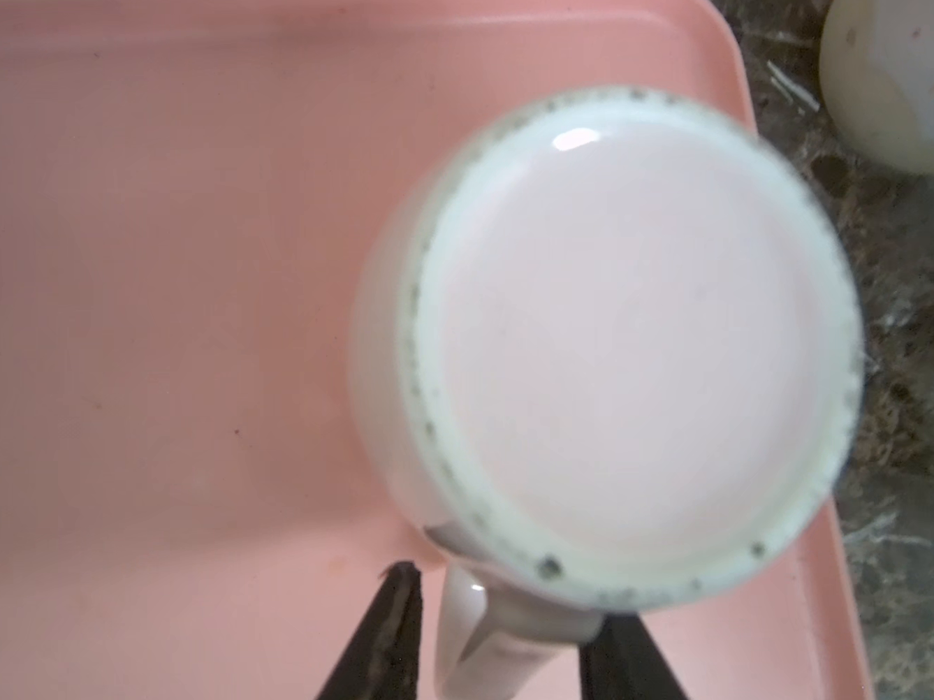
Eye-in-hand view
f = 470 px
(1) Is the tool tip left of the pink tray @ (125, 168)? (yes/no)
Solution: No.
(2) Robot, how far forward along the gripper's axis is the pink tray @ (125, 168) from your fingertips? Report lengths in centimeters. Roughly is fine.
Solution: 8cm.
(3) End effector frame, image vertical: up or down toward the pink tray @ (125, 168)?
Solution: Up.
